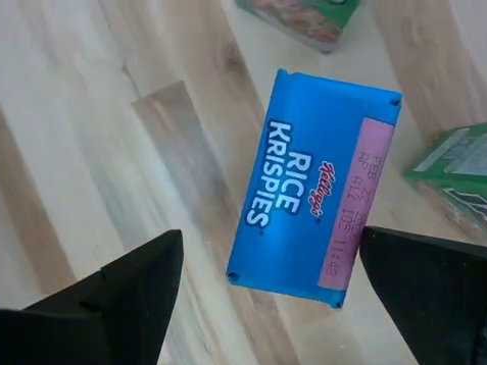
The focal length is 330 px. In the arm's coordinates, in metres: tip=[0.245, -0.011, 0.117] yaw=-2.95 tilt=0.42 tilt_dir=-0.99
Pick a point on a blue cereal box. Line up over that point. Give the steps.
Blue cereal box: at (331, 116)
Spot straight below the gripper: (270, 244)
Offset right in the image ≈ 0.019 m
Offset up in the image ≈ 0.040 m
Image right, in the arm's axes = (cos(yaw), sin(yaw)) = (cos(-2.95), sin(-2.95)) = (-0.982, -0.190)
Image up, in the arm's axes = (-sin(yaw), cos(yaw)) = (0.190, -0.982)
Move = offset right * image right + offset up * image up = 0.019 * (-0.982, -0.190) + 0.040 * (0.190, -0.982) = (-0.011, -0.043) m
New position = tip + move = (0.245, -0.011) + (-0.011, -0.043) = (0.234, -0.054) m
Length of the move = sqrt((-0.011)^2 + (-0.043)^2) = 0.044 m
Lined up already (within 0.02 m)? 0.044 >= 0.02, so no
